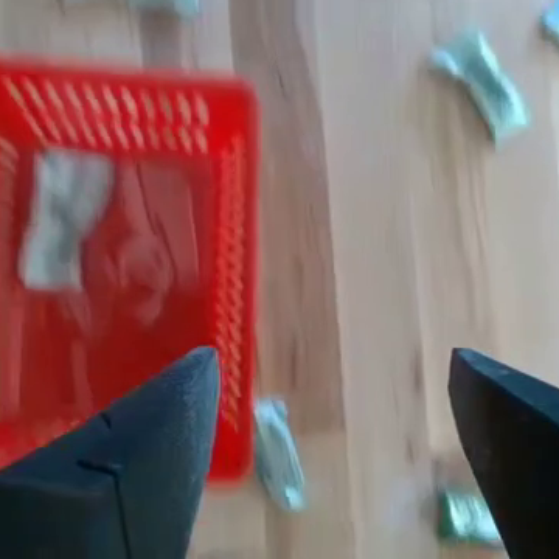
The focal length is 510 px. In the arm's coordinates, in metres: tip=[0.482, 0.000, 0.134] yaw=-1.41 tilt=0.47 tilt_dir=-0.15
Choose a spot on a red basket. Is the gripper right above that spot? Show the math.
Red basket: pixel (30, 356)
Going straight down, the gripper lands at: (269, 343)
Offset right in the picture ≈ -0.108 m
Offset up in the picture ≈ -0.006 m
Picture right, in the arm's axes = (cos(yaw), sin(yaw)) = (cos(-1.41), sin(-1.41)) = (0.160, -0.987)
Picture up, in the arm's axes = (-sin(yaw), cos(yaw)) = (0.987, 0.160)
Move = offset right · picture right + offset up · picture up = -0.108 · (0.160, -0.987) + (-0.006) · (0.987, 0.160) = (-0.023, 0.106) m
New position = tip + move = (0.482, 0.000) + (-0.023, 0.106) = (0.459, 0.106) m
Length of the move = √((-0.023)² + 0.106²) = 0.108 m
Lined up (within 0.02 m)? 0.108 ≥ 0.02, so no
